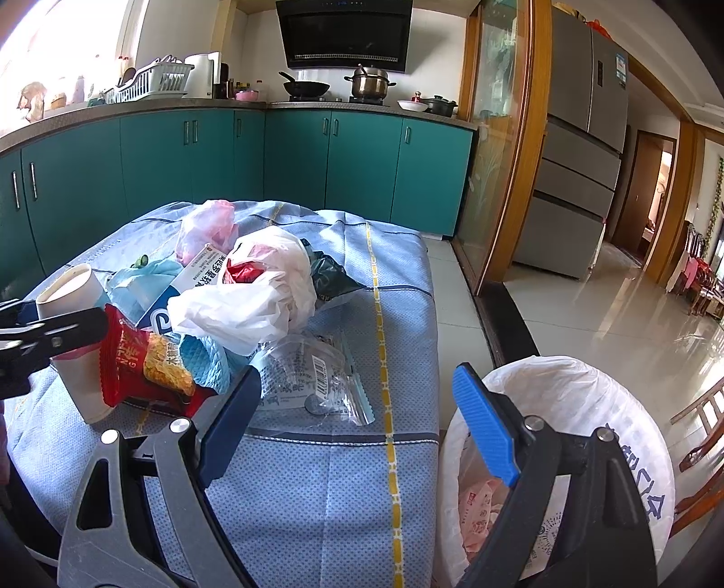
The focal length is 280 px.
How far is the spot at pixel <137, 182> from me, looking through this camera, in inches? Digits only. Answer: 25.7
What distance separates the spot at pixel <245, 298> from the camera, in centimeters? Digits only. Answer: 13.1
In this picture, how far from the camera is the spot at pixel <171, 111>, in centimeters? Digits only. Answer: 68.3
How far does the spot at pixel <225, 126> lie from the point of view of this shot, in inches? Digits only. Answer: 41.7
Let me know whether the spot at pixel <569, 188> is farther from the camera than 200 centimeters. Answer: no
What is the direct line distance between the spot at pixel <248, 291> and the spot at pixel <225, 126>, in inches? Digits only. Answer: 53.6
